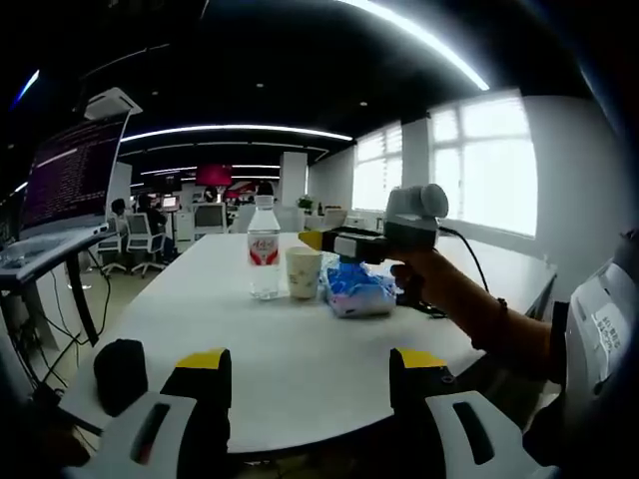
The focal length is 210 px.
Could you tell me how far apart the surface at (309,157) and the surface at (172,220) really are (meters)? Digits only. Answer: 4.68
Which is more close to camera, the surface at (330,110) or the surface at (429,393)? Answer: surface at (429,393)
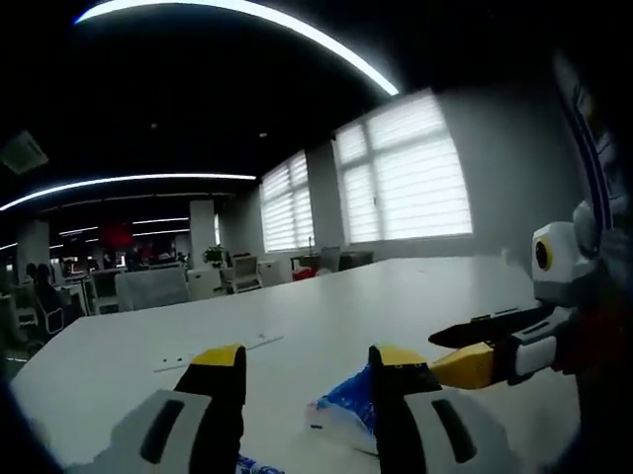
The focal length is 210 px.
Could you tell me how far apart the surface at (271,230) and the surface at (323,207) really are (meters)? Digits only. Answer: 1.63
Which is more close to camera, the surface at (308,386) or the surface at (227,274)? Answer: surface at (308,386)
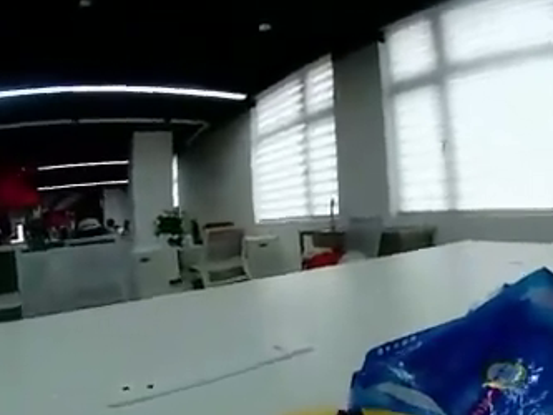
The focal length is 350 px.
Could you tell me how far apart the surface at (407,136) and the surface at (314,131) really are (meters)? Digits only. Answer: 1.21
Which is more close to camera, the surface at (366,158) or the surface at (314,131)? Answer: surface at (366,158)
